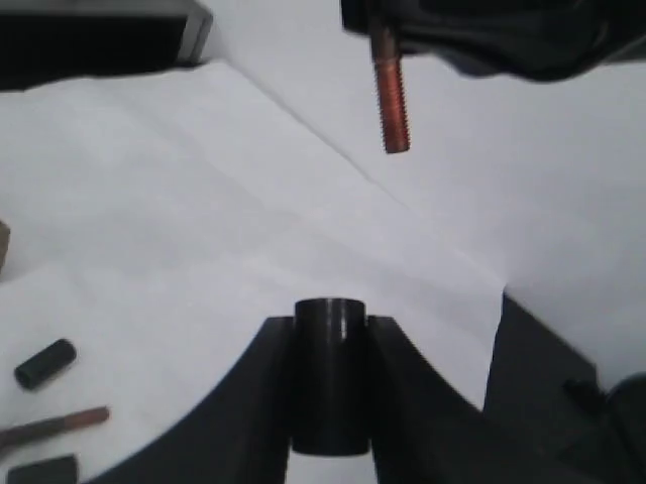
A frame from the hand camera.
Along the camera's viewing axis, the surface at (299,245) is 0.506 m out.
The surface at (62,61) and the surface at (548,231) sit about 0.612 m from each other.
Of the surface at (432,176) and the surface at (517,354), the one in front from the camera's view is the surface at (517,354).
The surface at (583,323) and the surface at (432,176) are 0.280 m apart.
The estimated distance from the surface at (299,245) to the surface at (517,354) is 0.266 m.
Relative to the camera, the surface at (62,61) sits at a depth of 0.544 m.
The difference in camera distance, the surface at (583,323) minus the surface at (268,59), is -0.106 m.
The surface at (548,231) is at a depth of 0.649 m.
